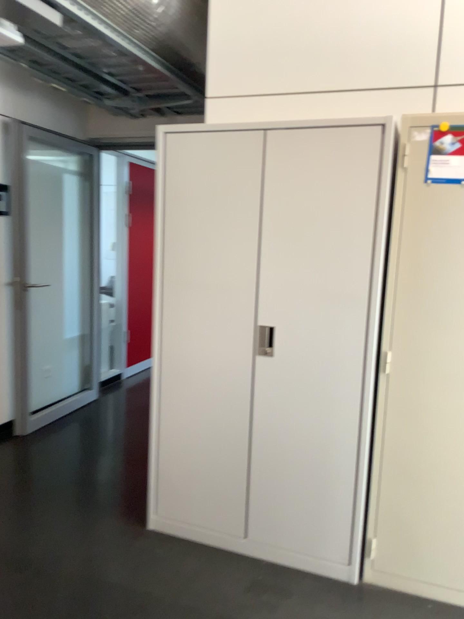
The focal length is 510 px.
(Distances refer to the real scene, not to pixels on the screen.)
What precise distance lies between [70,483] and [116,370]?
2142 mm

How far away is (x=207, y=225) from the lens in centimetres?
222

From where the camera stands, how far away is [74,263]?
4.18m

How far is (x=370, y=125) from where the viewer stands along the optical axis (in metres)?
1.94

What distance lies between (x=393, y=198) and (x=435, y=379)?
0.72 metres

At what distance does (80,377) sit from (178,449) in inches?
88.3

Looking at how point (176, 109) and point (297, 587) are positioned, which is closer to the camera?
point (297, 587)

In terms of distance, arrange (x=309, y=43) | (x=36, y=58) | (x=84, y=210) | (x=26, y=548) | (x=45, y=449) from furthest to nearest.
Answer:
(x=84, y=210), (x=45, y=449), (x=36, y=58), (x=309, y=43), (x=26, y=548)

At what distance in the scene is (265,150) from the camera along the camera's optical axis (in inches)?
82.3

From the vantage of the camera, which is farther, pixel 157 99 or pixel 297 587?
pixel 157 99

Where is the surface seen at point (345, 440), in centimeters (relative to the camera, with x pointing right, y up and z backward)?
(46, -54, -210)

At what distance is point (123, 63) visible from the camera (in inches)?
107

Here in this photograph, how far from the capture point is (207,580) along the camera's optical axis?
213 centimetres

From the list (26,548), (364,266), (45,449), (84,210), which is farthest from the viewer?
(84,210)

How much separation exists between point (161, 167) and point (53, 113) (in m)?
1.99

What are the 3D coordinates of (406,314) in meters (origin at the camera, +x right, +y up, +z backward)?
(0.67, -0.03, -1.99)

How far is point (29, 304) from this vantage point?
3.59m

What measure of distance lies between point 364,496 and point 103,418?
2.40 metres

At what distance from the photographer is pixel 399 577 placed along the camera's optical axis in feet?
6.96

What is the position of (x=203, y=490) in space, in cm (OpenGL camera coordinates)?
(-14, -84, -237)

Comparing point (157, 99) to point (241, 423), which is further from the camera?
point (157, 99)

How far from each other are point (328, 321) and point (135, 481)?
5.18 ft

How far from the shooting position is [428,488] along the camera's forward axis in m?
2.04
